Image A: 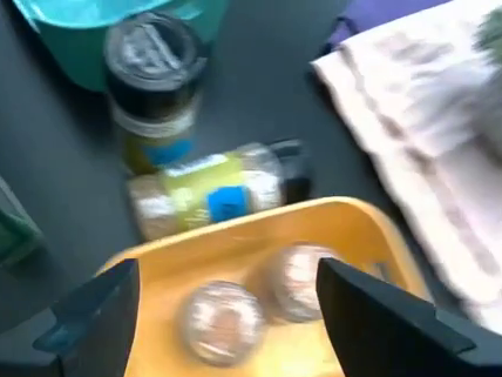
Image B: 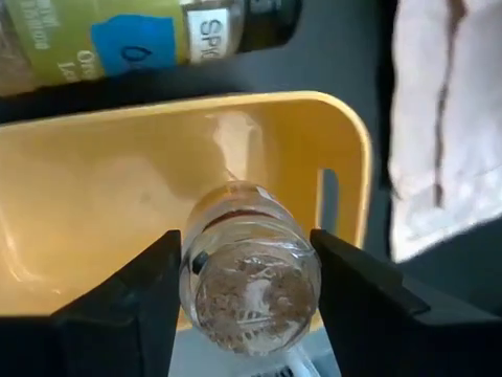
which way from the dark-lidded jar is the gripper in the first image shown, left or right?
Right
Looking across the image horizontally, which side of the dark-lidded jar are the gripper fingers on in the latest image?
Right
